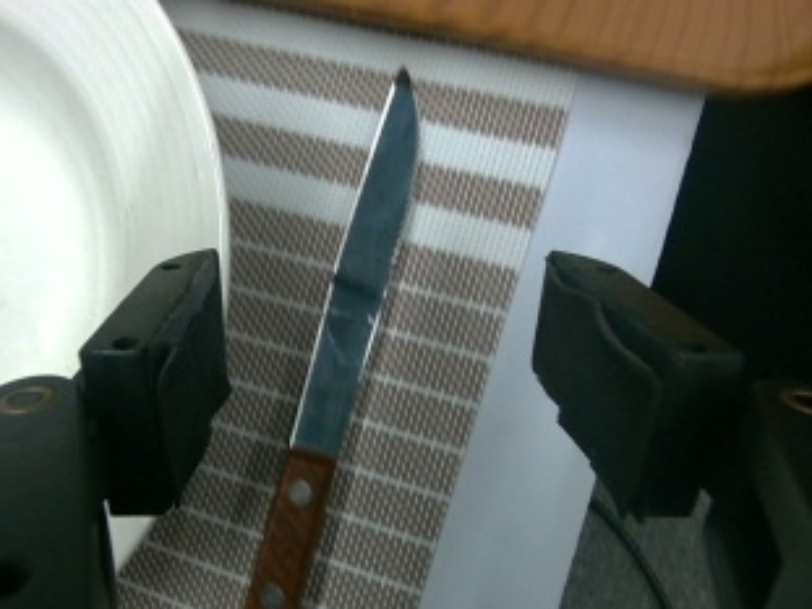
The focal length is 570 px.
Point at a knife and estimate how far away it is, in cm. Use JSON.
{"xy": [364, 267], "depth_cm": 15.5}
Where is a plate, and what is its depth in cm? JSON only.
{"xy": [6, 176], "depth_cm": 16.8}
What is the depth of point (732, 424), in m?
0.074
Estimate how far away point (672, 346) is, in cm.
7.4
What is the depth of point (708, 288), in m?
0.148
